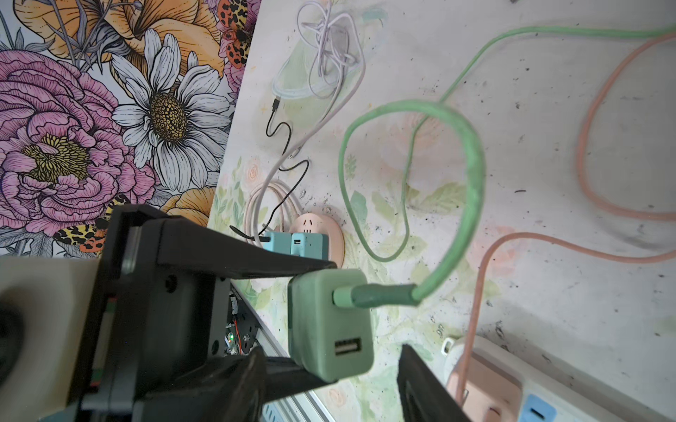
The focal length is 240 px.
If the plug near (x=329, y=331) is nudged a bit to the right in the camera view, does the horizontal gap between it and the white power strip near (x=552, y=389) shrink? Yes
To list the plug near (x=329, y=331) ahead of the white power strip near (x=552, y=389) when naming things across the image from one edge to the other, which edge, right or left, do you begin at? Left
